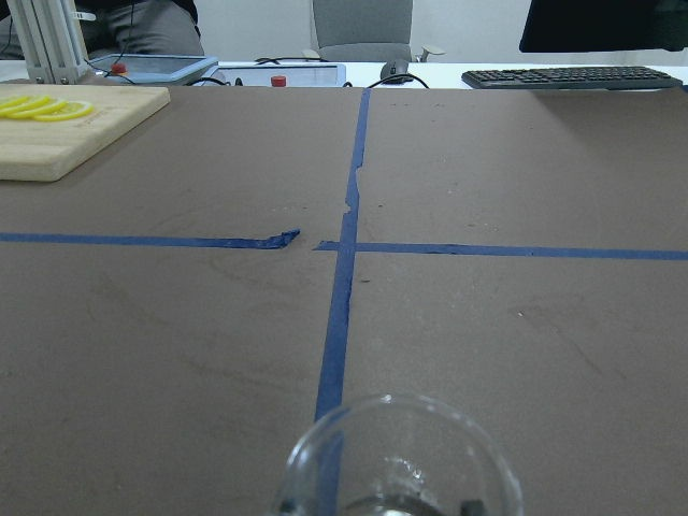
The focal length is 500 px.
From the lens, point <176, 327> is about 0.249 m away.
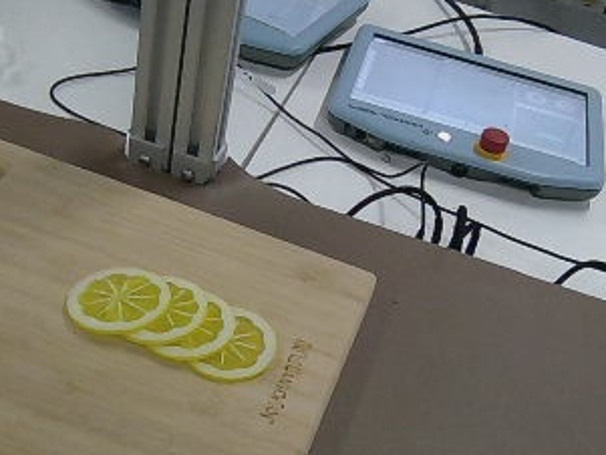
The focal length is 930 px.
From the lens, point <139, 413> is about 0.499 m away.
